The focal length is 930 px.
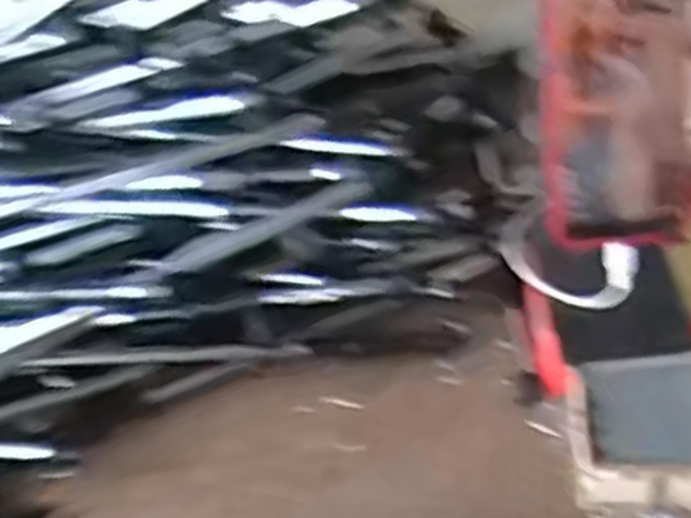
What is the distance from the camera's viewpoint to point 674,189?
489 mm

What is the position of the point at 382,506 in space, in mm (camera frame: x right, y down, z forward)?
(21, 134, 507)

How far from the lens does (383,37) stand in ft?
2.59

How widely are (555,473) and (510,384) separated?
0.07 m

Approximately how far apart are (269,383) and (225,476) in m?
0.07

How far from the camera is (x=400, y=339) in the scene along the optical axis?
1.931 ft

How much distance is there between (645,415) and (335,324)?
0.645 feet

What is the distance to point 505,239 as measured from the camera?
58.2cm

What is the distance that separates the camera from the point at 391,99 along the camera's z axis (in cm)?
55.6

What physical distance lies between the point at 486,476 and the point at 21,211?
290mm

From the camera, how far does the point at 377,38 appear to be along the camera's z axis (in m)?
0.79

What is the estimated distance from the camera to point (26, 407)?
0.57 metres

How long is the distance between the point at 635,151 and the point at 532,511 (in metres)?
0.20

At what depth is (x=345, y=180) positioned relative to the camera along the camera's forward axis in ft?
1.75

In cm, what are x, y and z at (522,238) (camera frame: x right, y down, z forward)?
(11.1, -1.3, 58.1)

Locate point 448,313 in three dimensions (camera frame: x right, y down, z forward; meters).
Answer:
(0.066, 0.035, 0.594)

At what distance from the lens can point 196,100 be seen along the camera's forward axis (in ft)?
1.89
